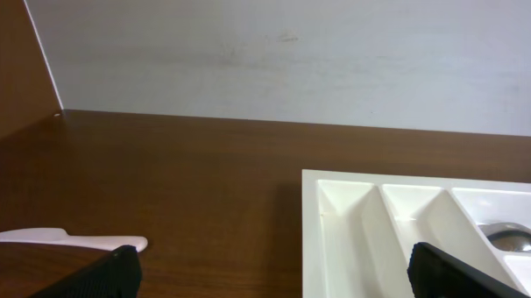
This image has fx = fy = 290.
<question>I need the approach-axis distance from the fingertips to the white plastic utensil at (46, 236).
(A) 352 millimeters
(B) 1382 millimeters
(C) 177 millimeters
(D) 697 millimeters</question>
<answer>(C)</answer>
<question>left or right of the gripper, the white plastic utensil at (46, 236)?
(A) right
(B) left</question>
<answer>(B)</answer>
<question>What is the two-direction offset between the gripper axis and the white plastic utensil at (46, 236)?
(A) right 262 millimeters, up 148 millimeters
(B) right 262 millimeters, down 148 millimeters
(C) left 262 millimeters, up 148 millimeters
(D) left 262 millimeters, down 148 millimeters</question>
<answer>(D)</answer>
